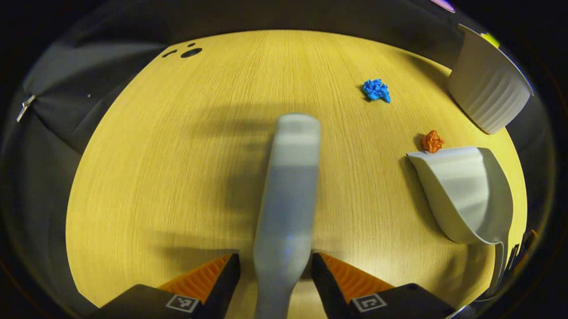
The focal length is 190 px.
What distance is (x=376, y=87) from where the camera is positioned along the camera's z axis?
0.718 feet

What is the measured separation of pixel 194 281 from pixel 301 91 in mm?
254

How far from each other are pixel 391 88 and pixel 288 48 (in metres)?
0.211

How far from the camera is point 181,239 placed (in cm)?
13.5

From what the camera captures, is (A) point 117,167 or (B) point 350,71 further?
(B) point 350,71

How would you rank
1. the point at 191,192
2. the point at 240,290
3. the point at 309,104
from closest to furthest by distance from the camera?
the point at 240,290 → the point at 191,192 → the point at 309,104

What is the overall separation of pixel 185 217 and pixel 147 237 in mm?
55

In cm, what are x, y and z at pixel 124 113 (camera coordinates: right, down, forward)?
(-28.0, -10.3, 22.8)

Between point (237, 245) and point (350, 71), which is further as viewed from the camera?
point (350, 71)

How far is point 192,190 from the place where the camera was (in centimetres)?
16.0

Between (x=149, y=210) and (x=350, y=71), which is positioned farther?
(x=350, y=71)

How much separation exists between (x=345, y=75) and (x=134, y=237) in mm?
375

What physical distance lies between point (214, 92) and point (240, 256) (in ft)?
0.762

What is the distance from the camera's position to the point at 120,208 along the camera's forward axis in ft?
0.477

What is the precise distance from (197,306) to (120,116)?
1.146 ft

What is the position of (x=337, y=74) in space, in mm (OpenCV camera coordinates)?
(87, -154, 257)

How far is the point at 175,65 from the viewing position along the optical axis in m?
0.300

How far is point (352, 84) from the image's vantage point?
245 mm

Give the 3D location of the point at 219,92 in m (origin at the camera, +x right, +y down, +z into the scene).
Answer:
(-0.088, -0.107, 0.231)

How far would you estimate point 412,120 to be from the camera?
8.44 inches

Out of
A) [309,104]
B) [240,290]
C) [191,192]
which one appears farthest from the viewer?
[309,104]

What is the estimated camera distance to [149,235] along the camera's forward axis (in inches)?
5.26

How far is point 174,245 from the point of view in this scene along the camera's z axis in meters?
0.131
